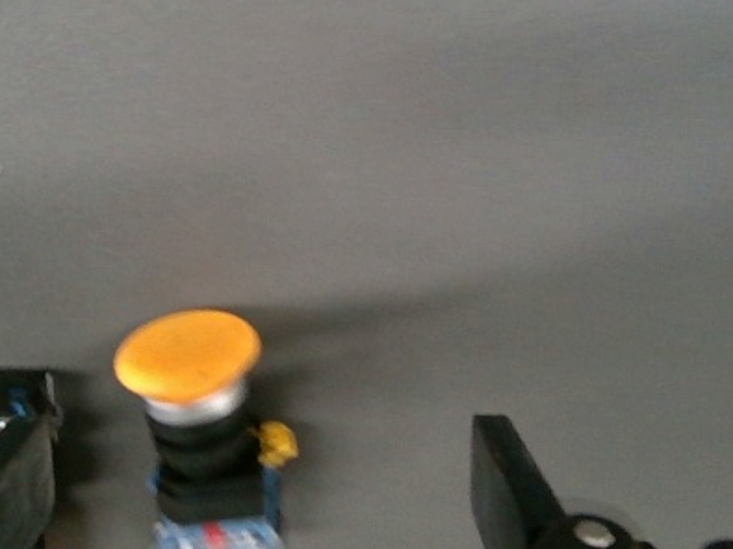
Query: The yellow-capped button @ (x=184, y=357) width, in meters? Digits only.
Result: 0.039
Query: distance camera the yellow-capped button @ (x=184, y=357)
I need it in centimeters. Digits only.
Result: 20.4
